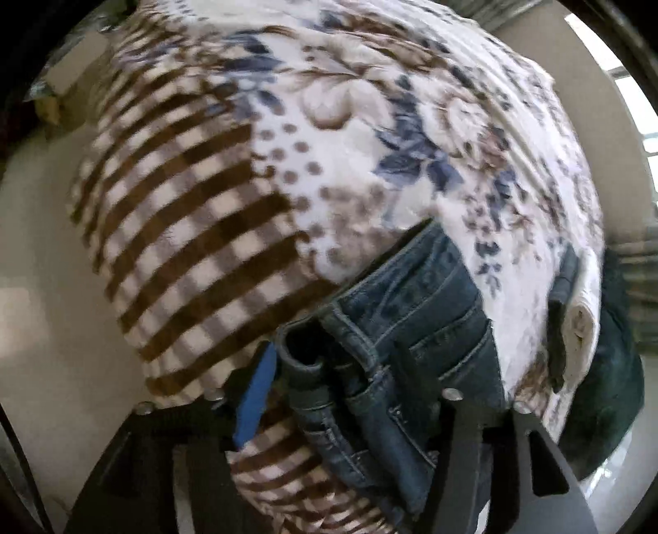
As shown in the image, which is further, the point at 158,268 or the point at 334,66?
the point at 334,66

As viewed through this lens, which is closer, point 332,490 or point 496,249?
point 332,490

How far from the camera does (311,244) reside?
0.191 meters

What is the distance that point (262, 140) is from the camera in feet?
0.579

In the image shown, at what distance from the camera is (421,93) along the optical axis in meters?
0.245

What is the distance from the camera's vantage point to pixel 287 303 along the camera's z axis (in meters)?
0.186

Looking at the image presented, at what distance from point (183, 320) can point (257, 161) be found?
0.431ft

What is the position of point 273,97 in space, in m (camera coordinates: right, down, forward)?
(-0.050, -0.158, 0.176)

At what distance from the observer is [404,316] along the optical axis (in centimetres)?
13.9

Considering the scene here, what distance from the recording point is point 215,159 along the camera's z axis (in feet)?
0.535

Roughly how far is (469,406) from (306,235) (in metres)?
0.159

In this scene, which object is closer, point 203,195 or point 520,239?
point 203,195

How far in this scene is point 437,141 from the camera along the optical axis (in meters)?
0.247

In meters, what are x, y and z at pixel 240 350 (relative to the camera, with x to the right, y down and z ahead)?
(-0.066, 0.053, 0.173)

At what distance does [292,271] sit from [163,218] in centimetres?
10.6

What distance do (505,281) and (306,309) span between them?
27.3 cm

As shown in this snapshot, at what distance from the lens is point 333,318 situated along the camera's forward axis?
132 millimetres
